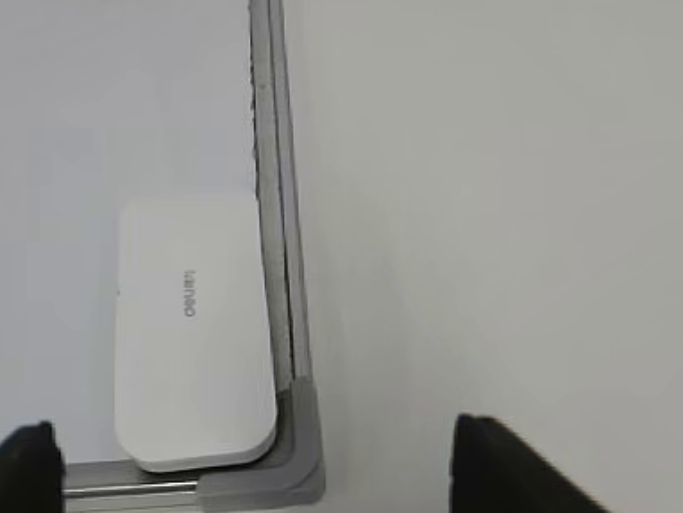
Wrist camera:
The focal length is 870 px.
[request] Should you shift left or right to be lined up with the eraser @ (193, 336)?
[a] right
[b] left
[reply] b
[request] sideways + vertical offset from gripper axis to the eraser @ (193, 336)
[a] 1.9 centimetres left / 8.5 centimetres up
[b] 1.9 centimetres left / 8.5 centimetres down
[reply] b
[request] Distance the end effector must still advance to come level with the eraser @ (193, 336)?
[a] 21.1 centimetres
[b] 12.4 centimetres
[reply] a
